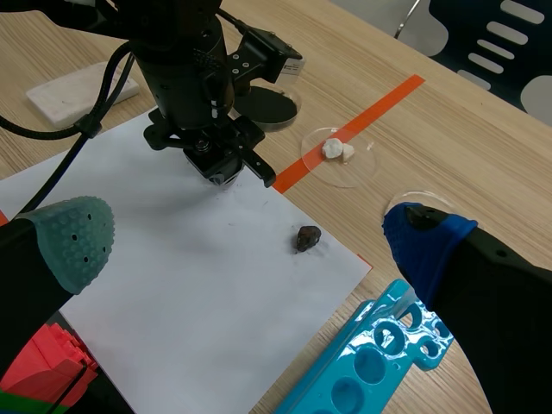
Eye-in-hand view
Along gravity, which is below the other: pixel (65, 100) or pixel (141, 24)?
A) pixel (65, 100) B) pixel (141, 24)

A

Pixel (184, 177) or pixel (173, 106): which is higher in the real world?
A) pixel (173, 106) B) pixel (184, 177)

A

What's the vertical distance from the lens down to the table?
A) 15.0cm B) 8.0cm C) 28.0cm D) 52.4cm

C

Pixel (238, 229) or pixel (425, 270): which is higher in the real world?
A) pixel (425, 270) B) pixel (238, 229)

A

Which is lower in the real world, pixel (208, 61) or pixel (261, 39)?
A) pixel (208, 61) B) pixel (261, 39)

B

